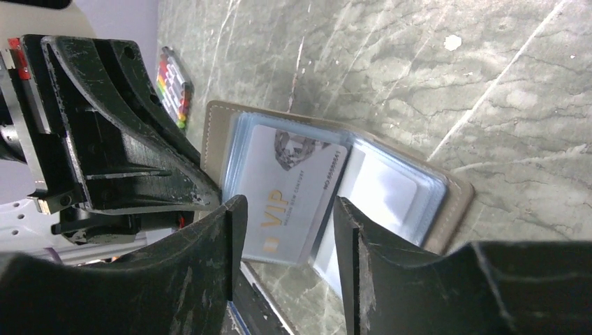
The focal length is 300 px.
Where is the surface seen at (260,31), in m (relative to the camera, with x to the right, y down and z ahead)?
(-0.037, -0.122, 0.274)

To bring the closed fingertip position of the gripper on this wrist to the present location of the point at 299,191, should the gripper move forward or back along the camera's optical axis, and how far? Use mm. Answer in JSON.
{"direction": "forward", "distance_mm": 28}

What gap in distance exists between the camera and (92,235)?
37.7 centimetres

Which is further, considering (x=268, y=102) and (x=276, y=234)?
(x=268, y=102)

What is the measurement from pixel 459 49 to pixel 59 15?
0.718ft

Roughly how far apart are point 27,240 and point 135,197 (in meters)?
0.272

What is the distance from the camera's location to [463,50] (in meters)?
0.133

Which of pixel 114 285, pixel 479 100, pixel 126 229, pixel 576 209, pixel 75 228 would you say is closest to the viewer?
pixel 114 285

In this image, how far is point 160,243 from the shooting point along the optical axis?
90 mm

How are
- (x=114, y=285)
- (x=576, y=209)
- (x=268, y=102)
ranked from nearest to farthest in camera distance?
(x=114, y=285)
(x=576, y=209)
(x=268, y=102)

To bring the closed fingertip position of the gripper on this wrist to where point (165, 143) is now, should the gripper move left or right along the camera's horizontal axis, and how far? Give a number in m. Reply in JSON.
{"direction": "left", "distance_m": 0.074}

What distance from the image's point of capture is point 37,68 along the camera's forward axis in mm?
154

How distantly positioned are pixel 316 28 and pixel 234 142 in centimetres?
10.8

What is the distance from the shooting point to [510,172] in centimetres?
12.0

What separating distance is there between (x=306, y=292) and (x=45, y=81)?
211 millimetres

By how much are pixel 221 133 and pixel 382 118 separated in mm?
89

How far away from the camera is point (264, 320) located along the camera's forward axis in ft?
0.934

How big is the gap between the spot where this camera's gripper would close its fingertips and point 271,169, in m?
0.028

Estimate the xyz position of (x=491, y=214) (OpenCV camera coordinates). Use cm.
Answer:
(8.0, 2.0, 12.6)

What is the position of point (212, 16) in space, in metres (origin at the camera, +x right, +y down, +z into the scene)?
(-0.108, -0.181, 0.365)

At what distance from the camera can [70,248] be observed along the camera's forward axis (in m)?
0.370

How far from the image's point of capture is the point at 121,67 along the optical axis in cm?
18.2

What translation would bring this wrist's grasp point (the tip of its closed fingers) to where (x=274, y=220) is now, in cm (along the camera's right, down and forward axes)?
(-1.0, 1.4, 3.4)

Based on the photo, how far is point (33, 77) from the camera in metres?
0.153

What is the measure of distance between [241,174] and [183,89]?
31.7 centimetres

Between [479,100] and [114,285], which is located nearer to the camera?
[114,285]
